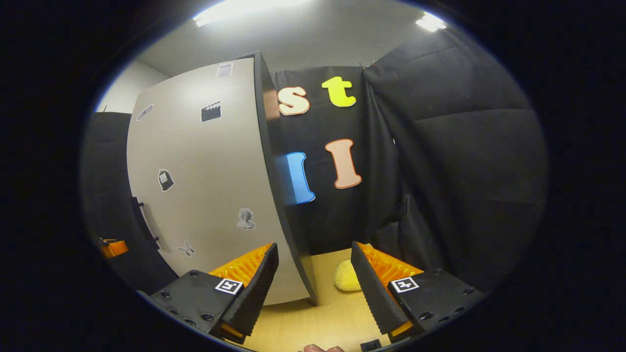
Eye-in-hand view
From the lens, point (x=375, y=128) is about 79.6 centimetres away.
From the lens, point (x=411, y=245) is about 68.6 centimetres away.
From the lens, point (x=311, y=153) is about 77.7 centimetres away.
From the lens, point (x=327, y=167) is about 79.8 centimetres away.
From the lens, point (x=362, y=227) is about 87.7 centimetres away.
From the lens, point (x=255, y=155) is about 24.2 centimetres away.
